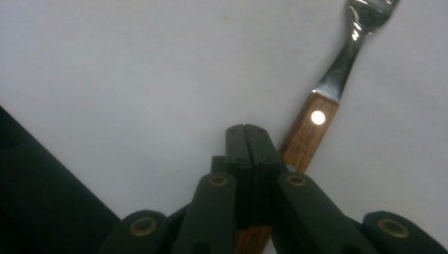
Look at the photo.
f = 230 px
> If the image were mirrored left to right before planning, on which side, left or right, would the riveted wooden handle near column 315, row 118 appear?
left
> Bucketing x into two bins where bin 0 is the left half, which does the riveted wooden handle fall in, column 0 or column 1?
column 1
